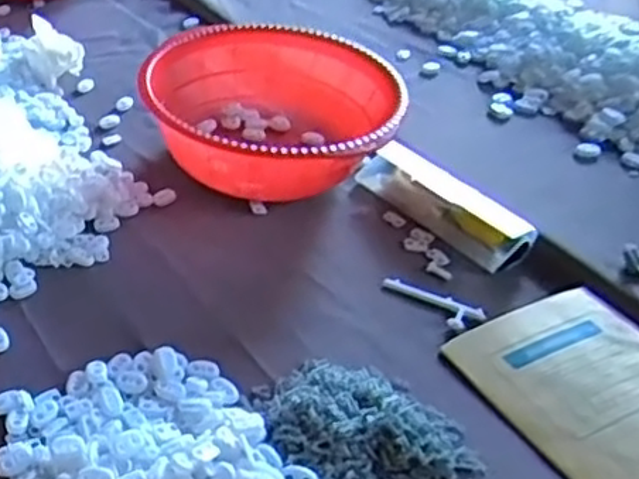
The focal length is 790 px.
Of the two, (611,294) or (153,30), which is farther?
(153,30)

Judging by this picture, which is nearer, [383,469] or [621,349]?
[383,469]

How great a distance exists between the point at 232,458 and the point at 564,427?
0.23 metres

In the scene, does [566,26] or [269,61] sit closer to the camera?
[269,61]

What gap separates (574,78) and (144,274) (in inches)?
21.59

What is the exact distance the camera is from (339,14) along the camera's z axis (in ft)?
3.56

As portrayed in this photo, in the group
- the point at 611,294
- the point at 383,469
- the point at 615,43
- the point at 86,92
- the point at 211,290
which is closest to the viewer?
the point at 383,469

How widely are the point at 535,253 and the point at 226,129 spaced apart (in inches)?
12.14

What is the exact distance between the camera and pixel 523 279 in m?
0.73

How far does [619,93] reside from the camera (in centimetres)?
93.0

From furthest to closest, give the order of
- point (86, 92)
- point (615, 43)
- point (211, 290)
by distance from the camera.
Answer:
point (615, 43) → point (86, 92) → point (211, 290)

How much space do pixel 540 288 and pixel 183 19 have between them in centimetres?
57.4

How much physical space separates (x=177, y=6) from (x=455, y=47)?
1.216ft

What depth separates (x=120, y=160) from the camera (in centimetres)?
77.0

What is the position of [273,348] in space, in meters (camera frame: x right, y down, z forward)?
(-0.037, 0.080, 0.605)

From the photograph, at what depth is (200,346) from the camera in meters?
0.59

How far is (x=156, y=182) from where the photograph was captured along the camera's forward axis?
0.75 metres

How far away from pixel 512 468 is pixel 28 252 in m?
0.38

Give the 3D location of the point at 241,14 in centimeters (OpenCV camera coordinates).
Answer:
(-10.4, -29.8, 104.8)

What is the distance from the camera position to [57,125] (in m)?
0.79

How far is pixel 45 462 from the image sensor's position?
47.2cm

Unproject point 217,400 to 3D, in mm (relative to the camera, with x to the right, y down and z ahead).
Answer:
(-71, 110, 546)

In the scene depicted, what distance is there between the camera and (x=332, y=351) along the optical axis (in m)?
0.61
